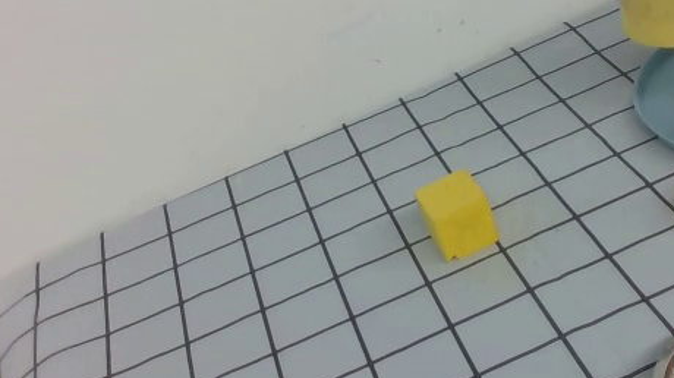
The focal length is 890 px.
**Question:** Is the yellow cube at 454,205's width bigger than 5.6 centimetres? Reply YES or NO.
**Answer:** NO

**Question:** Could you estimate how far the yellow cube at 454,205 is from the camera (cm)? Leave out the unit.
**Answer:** 51.3

